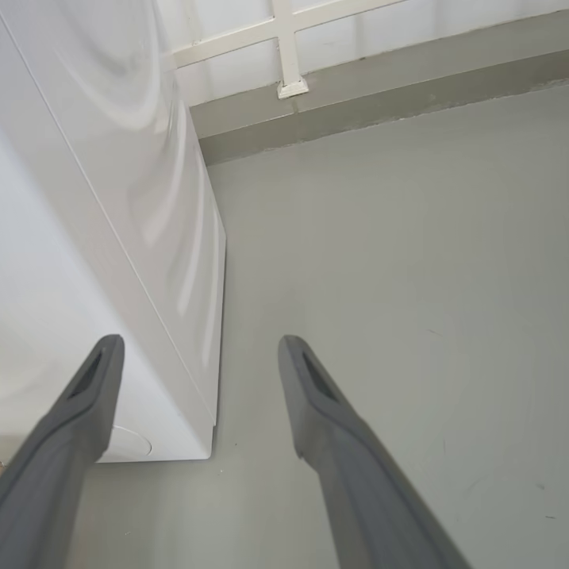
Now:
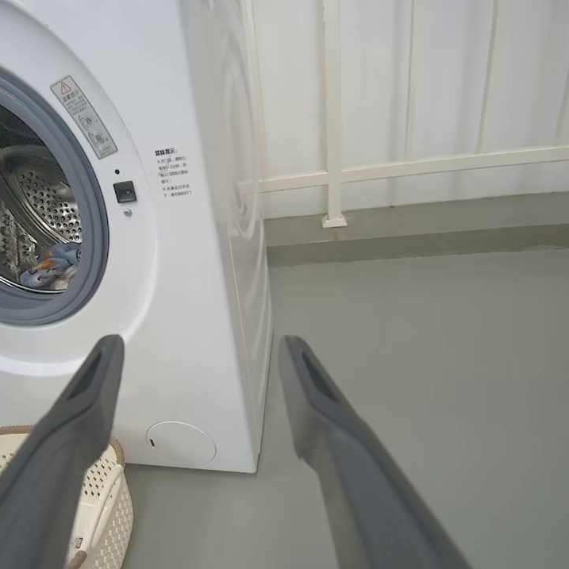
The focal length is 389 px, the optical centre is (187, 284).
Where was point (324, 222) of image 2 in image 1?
[279, 91]
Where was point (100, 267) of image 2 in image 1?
out of view
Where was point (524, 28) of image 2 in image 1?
out of view
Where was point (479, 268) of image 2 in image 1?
[477, 121]
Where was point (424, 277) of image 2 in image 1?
[410, 144]
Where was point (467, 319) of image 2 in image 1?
[469, 191]
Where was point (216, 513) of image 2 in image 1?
[164, 517]
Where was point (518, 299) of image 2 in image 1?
[531, 154]
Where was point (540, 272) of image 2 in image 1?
[553, 115]
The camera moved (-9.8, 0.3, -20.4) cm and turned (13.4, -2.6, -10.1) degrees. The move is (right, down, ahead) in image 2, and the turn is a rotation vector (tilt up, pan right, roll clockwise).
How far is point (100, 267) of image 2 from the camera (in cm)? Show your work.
Match in image 1: out of view, so can't triangulate
Depth ~ 47.2 cm
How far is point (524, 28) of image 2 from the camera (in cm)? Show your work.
Match in image 1: out of view, so can't triangulate
Depth ~ 89.0 cm
